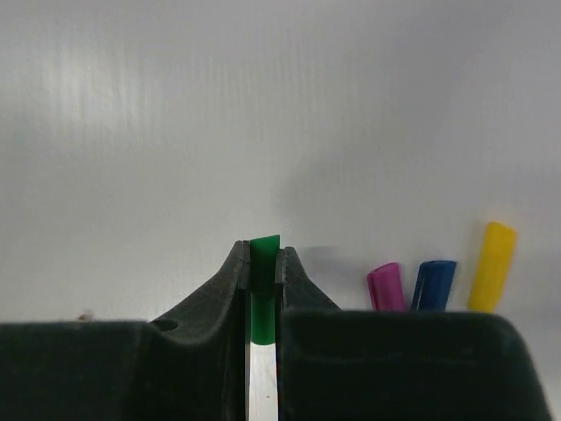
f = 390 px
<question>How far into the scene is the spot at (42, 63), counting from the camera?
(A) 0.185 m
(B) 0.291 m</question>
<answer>A</answer>
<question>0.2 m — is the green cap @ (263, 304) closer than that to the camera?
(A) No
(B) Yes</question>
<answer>B</answer>
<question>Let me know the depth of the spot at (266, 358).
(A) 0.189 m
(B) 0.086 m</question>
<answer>A</answer>
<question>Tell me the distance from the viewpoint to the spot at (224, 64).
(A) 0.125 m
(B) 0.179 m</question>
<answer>B</answer>
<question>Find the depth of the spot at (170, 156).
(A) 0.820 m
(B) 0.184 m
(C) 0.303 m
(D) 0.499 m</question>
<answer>B</answer>
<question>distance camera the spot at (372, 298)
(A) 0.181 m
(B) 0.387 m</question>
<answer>A</answer>
